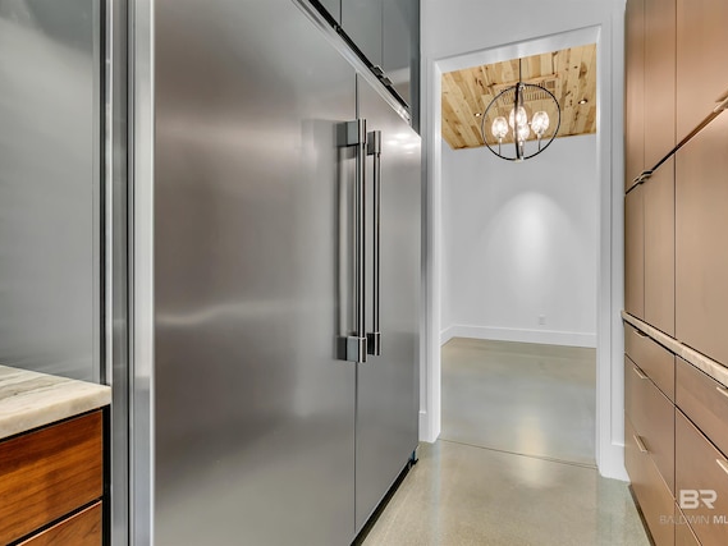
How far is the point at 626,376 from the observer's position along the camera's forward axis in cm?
213

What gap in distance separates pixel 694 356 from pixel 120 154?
1462mm

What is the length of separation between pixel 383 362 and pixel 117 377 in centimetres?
119

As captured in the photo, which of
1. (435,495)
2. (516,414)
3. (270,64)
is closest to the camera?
(270,64)

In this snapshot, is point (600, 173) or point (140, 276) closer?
point (140, 276)

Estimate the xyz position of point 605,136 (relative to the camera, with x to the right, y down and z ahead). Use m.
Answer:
(1.30, -0.74, 2.26)

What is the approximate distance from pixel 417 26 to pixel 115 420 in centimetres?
267

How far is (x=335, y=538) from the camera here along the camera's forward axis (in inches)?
55.4

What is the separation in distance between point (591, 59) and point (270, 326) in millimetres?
3762

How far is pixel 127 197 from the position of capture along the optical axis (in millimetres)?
752

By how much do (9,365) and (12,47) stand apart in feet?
2.13

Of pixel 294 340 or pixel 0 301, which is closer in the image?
pixel 0 301

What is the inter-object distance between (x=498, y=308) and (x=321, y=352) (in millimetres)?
5252

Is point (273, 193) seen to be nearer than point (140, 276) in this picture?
No

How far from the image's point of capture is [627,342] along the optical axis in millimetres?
2094

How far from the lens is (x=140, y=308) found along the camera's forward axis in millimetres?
746

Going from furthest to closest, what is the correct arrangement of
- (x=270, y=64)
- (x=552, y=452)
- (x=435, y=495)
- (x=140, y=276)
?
1. (x=552, y=452)
2. (x=435, y=495)
3. (x=270, y=64)
4. (x=140, y=276)

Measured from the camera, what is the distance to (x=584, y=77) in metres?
3.90

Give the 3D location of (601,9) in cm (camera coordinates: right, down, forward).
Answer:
(128, -141, 225)

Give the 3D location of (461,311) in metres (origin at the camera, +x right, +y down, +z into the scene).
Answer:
(1.47, 0.58, 6.29)

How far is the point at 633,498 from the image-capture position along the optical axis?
2012 mm

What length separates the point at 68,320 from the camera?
77 cm

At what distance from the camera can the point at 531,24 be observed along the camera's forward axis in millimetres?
2395
